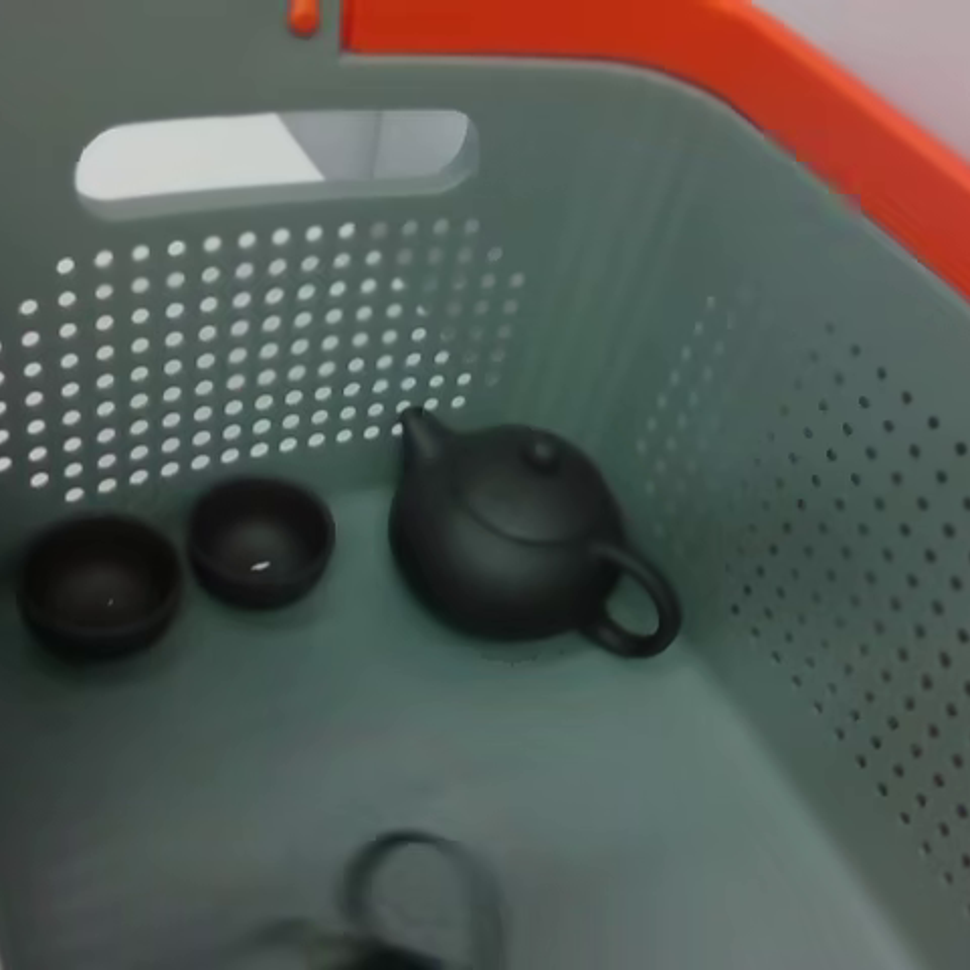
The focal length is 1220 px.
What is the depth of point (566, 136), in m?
0.358
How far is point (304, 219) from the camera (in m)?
0.339
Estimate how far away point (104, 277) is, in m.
0.319
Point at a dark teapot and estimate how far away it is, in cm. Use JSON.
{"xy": [506, 520], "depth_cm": 38.9}
